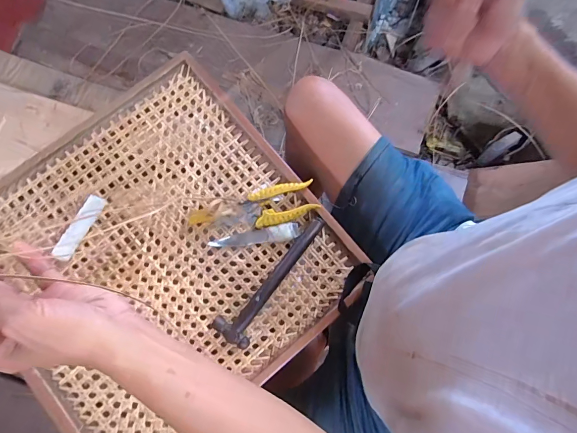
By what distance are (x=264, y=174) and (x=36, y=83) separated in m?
0.989

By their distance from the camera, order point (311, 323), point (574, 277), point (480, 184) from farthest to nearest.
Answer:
point (480, 184), point (311, 323), point (574, 277)

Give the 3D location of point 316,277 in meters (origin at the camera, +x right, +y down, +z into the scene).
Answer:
(0.042, 0.092, 0.523)

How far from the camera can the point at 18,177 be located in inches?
20.61

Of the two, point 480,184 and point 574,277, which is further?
point 480,184

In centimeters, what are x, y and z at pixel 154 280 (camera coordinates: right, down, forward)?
(-19.8, 9.4, 50.9)

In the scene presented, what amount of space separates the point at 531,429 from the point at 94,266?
1.728ft

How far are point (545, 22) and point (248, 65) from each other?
0.862 meters

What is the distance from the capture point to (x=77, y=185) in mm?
525

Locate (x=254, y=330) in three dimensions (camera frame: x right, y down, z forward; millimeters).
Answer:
(-50, 167, 506)

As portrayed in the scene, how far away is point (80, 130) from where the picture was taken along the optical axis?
539mm

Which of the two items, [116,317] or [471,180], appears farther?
[471,180]

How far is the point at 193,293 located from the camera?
509mm

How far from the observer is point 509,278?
273 mm

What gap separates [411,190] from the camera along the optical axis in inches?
20.82

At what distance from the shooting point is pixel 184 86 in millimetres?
563

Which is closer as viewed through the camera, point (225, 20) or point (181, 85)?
point (181, 85)

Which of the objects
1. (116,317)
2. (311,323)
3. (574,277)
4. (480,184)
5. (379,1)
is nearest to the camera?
(574,277)

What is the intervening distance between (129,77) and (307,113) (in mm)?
797

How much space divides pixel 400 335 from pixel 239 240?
261 millimetres

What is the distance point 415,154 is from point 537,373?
89.6 centimetres

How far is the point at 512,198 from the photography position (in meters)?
0.875

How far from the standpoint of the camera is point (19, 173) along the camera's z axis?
1.728 ft
